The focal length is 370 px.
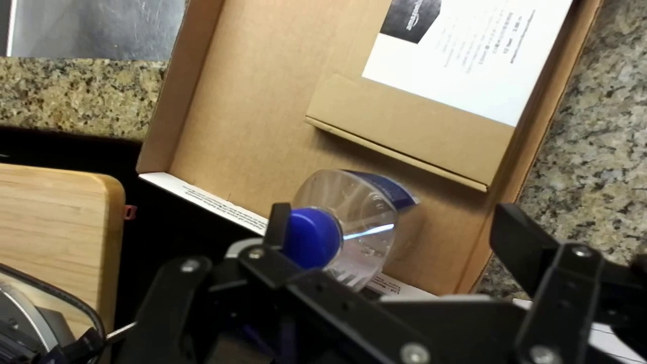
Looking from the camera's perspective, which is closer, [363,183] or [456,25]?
[363,183]

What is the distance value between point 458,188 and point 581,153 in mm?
94

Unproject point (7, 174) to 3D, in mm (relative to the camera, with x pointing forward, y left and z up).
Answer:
(328, 281, 8)

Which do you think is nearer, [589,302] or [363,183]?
[589,302]

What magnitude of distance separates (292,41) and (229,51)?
0.070m

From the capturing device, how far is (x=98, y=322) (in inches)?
11.29

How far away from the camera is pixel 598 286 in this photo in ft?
0.302

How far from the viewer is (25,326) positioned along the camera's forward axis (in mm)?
303

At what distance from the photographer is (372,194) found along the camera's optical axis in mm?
198

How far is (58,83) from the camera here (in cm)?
45.8

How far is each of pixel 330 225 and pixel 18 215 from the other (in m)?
0.318

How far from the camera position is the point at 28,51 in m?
0.698

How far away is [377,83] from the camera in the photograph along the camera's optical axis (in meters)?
0.308

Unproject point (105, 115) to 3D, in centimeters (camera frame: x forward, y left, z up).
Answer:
(43.4, 25.8, 7.9)

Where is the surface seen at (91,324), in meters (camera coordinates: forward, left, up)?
(0.297, 0.187, -0.113)

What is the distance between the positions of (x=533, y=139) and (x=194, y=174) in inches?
12.42

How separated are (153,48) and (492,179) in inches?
22.37

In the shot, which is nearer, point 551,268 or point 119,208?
point 551,268

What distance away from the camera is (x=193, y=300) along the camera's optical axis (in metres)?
0.093

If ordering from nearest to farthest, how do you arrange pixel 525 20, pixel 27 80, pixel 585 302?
pixel 585 302 → pixel 525 20 → pixel 27 80

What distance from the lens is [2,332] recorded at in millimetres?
298

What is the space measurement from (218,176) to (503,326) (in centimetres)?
33.7

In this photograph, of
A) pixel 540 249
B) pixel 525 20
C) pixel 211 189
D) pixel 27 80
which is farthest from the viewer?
pixel 27 80
